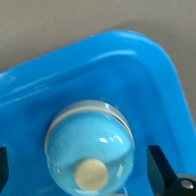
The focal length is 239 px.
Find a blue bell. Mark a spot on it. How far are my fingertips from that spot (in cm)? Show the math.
Where the fingertips would meet: pixel (77, 150), depth ≈ 16.4 cm
Blue bell: pixel (91, 148), depth ≈ 14.2 cm
Ahead = object depth - fingertip depth = 14.2 - 16.4 = -2.2 cm
Right of the fingertips ≈ 1.0 cm
Down from the fingertips ≈ -0.9 cm
Straight-line distance = √(ahead² + right² + down²) = √((-2.2)² + 1.0² + (-0.9)²) = 2.6 cm
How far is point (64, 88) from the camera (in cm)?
17.3
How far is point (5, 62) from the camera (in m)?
0.174
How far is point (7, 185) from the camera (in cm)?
18.8
